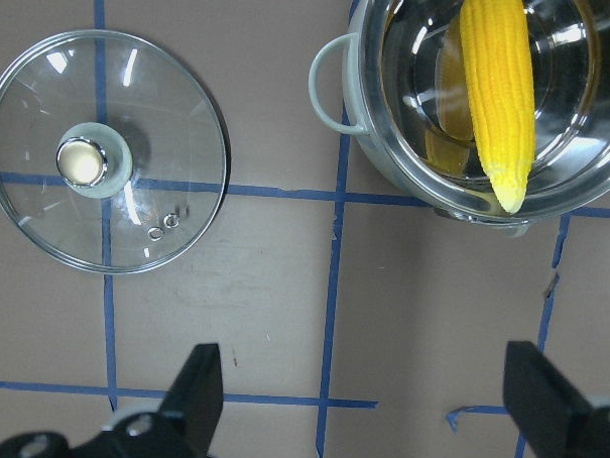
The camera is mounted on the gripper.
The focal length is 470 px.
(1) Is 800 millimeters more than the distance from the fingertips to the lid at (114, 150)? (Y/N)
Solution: Y
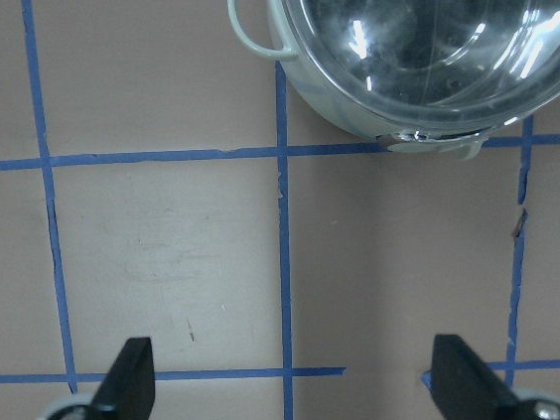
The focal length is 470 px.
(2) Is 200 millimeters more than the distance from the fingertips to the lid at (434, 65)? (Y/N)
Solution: N
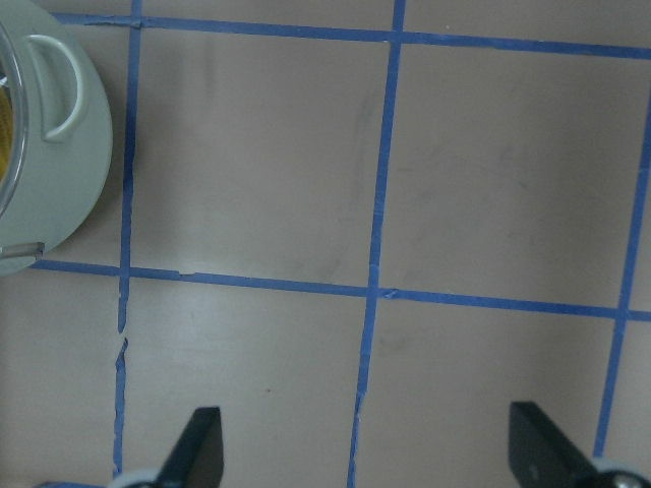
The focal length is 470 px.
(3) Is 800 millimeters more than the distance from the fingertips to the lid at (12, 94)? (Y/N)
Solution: Y
